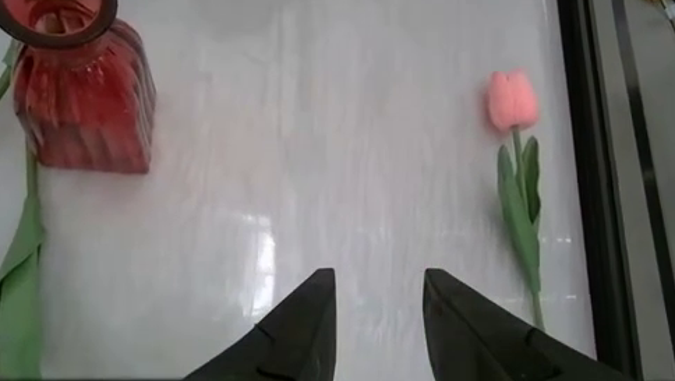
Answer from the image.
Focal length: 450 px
The point at (371,32) — depth?
=> It's roughly 32.8 cm from the lens.
What is the depth value of the point at (668,292)?
=> Looks like 159.3 cm.
Which has more distance from the camera: the point at (325,28) or the point at (183,214)?
=> I think the point at (325,28).
What's the depth of the point at (636,190) in this frame?
=> It's roughly 167.8 cm from the lens.
Is it the point at (670,218) or the point at (590,281) that's farther from the camera?
=> My answer is the point at (670,218).
